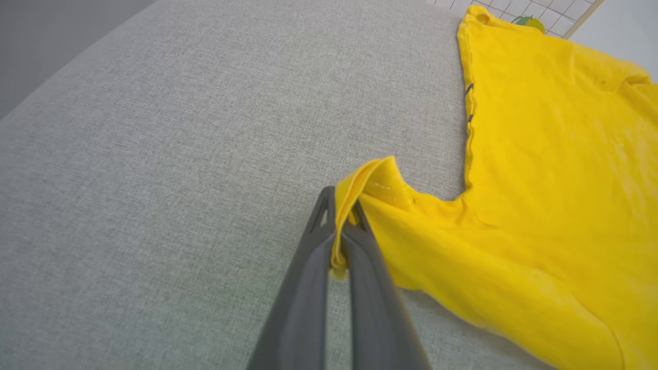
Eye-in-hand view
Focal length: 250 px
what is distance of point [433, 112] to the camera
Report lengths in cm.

20.0

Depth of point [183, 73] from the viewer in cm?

19.0

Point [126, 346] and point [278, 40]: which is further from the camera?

point [278, 40]

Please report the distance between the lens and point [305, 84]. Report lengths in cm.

19.7

